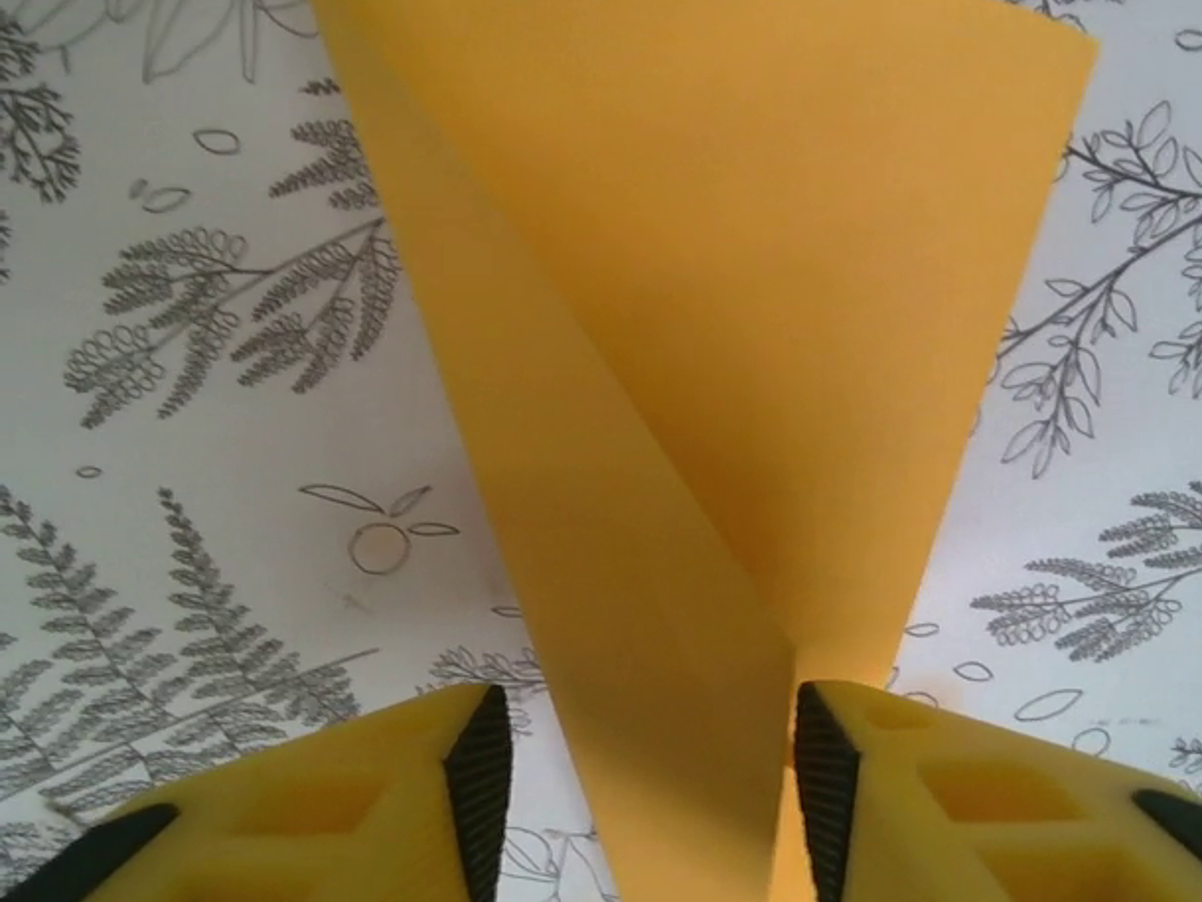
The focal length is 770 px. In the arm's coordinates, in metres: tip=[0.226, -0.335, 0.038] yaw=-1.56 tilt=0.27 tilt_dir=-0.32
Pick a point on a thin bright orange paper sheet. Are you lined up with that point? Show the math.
Thin bright orange paper sheet: at (717, 204)
Going straight down, the gripper lands at: (645, 674)
Gap right in the picture ≈ 0.011 m
Gap up in the picture ≈ 0.061 m
Picture right, in the arm's axes = (cos(yaw), sin(yaw)) = (cos(-1.56), sin(-1.56)) = (0.011, -1.000)
Picture up, in the arm's axes = (-sin(yaw), cos(yaw)) = (1.000, 0.011)
Move = gap right × picture right + gap up × picture up = 0.011 × (0.011, -1.000) + 0.061 × (1.000, 0.011) = (0.061, -0.010) m
Goal = tip + move = (0.226, -0.335) + (0.061, -0.010) = (0.287, -0.345) m
Length of the move = √(0.061² + (-0.010)²) = 0.062 m
Lined up (within 0.02 m)? 0.062 ≥ 0.02, so no
